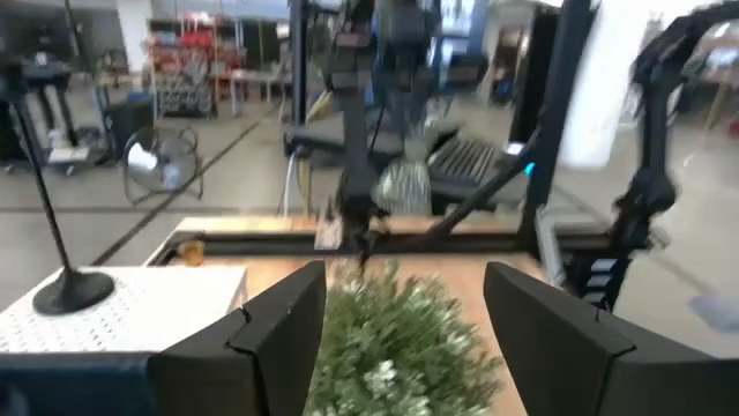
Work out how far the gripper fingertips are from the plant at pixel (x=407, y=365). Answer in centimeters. 20.4
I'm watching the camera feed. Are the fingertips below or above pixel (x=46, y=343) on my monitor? above
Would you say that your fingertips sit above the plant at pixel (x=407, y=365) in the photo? yes
